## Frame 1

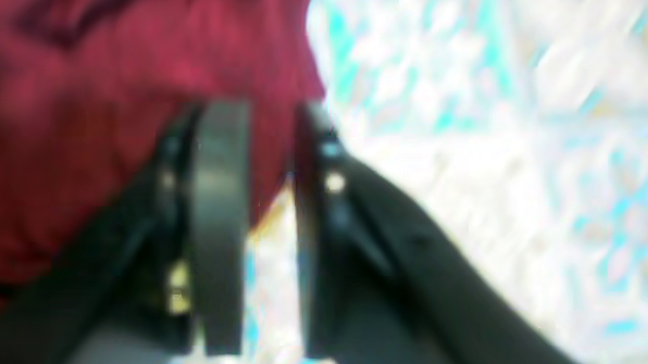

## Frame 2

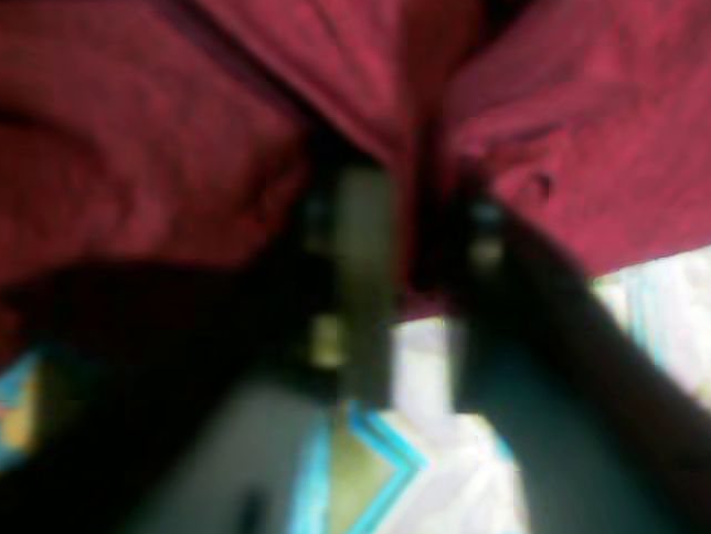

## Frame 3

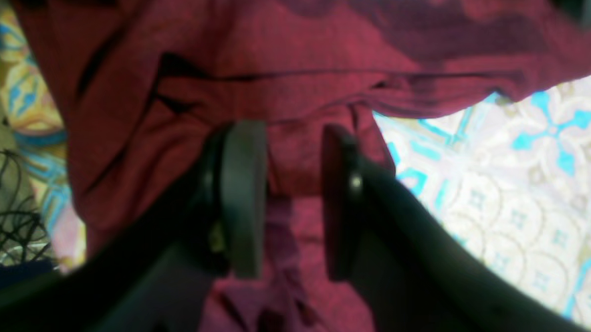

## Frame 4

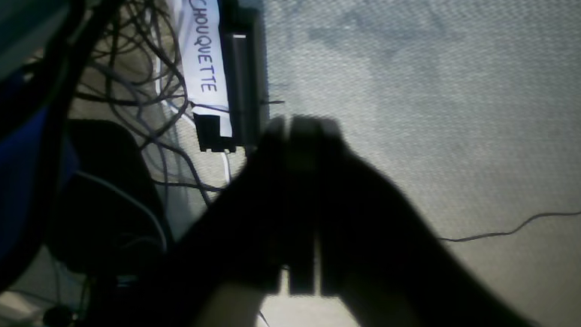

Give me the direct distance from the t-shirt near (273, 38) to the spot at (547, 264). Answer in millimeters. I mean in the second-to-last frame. 202 mm
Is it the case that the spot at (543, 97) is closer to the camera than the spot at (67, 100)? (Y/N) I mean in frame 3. N
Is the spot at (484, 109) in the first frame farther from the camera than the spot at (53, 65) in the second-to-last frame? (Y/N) Y
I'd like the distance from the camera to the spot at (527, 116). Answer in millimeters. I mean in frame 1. 269 mm
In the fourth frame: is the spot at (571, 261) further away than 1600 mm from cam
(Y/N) N
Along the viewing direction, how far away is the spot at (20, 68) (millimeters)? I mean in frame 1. 188 mm
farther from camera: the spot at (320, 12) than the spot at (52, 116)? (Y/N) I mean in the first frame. Y
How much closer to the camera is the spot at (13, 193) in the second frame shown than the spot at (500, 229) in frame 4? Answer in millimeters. 726 mm
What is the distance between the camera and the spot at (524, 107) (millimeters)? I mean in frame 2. 110 mm
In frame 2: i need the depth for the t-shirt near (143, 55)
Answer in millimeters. 93 mm
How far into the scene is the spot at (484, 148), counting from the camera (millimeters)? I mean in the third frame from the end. 109 mm
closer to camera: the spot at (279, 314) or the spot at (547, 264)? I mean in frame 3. The spot at (279, 314)
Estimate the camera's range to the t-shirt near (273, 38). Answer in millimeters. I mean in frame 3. 185 mm
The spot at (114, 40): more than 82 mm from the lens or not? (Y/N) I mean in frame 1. Y
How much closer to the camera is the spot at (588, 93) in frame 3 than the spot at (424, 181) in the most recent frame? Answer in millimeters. 518 mm
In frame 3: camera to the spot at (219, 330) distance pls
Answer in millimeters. 171 mm
